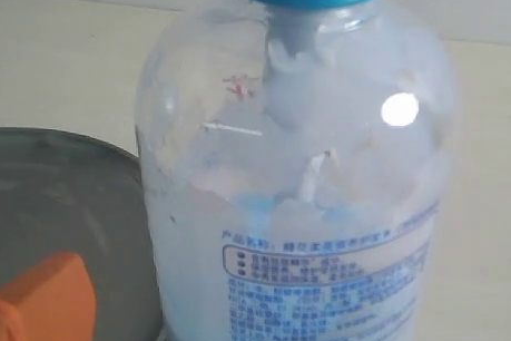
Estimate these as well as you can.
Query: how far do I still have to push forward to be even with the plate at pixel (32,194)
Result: about 20.2 centimeters
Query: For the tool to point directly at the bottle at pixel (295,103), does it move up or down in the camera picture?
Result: up
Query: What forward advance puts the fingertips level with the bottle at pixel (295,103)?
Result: about 1.3 centimeters
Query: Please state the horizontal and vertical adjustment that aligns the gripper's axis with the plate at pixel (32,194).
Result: 16.1 centimeters left; 7.7 centimeters down
